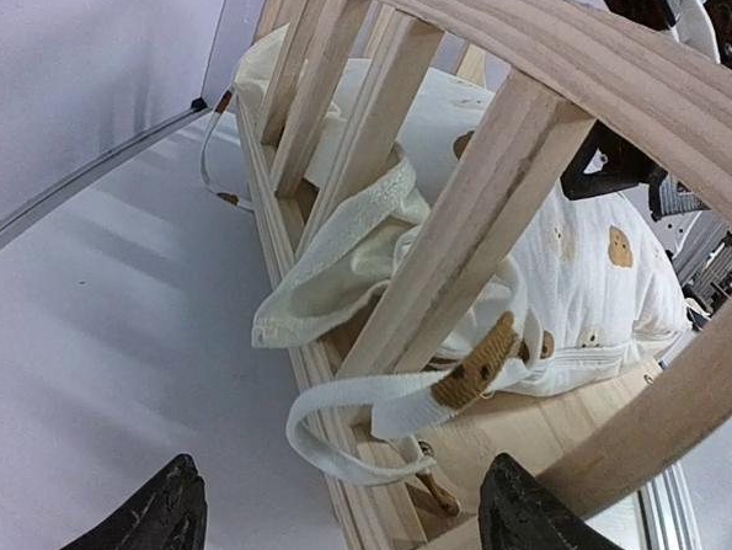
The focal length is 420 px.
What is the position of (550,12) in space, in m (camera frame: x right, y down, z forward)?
(0.049, -0.068, 0.088)

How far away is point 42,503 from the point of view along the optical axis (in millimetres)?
175

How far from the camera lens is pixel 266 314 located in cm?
20.4

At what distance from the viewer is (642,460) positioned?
67 mm

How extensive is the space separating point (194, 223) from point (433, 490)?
1.189 feet

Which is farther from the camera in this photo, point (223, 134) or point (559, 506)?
point (223, 134)

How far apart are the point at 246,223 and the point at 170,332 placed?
183mm

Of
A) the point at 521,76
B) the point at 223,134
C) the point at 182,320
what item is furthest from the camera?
the point at 223,134

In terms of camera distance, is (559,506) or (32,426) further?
(32,426)

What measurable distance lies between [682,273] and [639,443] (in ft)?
3.022

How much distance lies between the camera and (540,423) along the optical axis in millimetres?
252

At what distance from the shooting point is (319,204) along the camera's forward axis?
218 millimetres

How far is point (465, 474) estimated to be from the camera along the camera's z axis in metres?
0.204

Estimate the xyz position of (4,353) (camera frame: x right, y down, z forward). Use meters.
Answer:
(-0.270, 0.062, 0.229)

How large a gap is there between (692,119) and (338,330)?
178mm

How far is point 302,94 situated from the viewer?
0.846ft

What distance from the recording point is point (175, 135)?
0.557m
